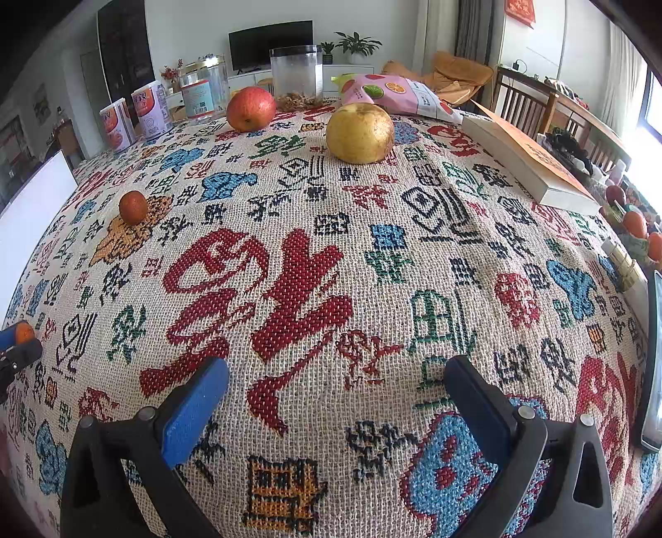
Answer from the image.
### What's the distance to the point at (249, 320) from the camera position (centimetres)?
~12.6 centimetres.

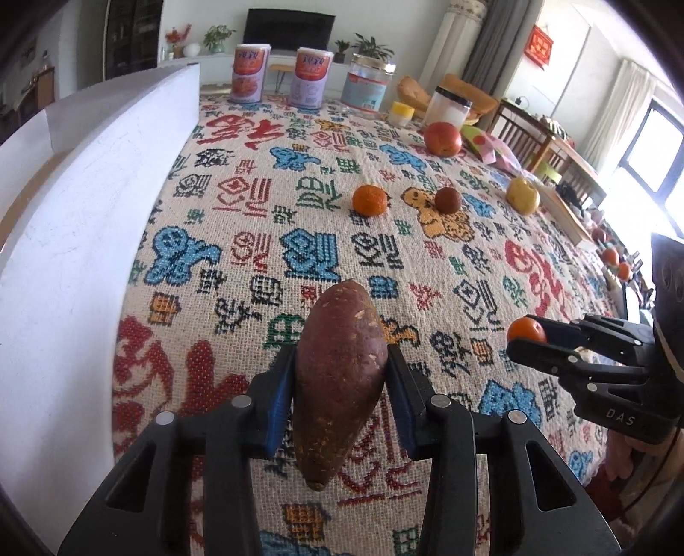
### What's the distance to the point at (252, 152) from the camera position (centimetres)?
~27.3 centimetres.

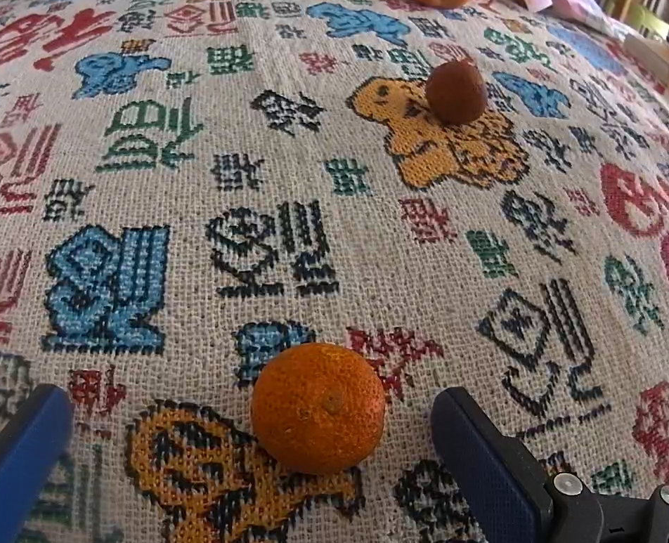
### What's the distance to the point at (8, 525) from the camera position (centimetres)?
~5.5 centimetres.

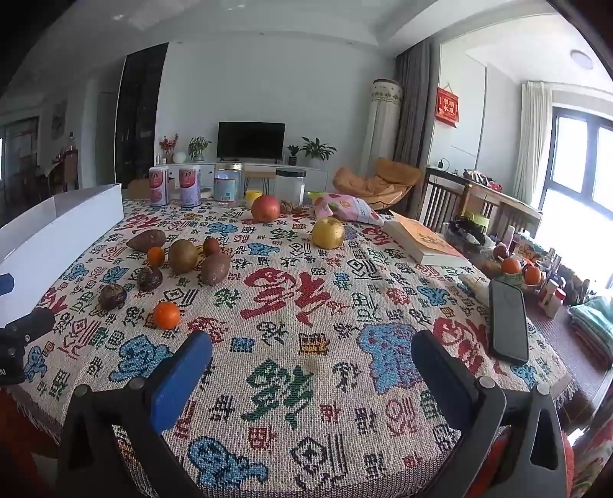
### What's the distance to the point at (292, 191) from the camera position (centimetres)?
~62.0 centimetres.

